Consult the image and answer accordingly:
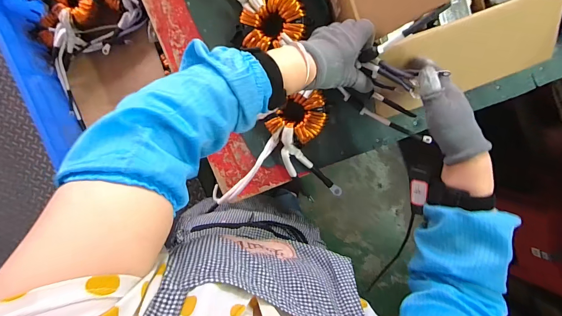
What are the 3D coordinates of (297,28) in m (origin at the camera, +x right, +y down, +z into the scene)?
(0.028, -0.219, 0.500)

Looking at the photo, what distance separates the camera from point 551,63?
570 millimetres

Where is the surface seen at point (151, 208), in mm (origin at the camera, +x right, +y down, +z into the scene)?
(-106, 41, 243)

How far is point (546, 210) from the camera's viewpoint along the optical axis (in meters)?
1.229

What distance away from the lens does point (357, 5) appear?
43.6 cm

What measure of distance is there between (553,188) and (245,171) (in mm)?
1274

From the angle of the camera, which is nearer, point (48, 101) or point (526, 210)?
point (48, 101)

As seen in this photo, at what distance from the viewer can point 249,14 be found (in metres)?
0.509

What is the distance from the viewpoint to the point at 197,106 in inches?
11.19

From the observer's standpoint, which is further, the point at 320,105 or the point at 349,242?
the point at 349,242

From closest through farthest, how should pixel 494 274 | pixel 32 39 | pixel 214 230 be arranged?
pixel 494 274 → pixel 214 230 → pixel 32 39

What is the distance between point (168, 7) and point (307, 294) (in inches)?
21.76

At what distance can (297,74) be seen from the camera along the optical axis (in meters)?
0.362

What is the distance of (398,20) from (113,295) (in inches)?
17.58

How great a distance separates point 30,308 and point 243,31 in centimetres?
47.7

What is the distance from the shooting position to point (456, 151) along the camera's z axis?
14.54 inches

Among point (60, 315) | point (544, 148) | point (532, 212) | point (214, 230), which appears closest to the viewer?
point (60, 315)

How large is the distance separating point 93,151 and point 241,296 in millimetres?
181

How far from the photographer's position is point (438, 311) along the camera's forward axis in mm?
360

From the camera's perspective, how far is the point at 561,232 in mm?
1160

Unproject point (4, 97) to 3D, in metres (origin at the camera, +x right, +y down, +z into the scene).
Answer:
(-1.218, -0.267, 1.297)

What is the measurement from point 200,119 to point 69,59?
78.7 centimetres

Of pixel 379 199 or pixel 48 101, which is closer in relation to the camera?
pixel 48 101
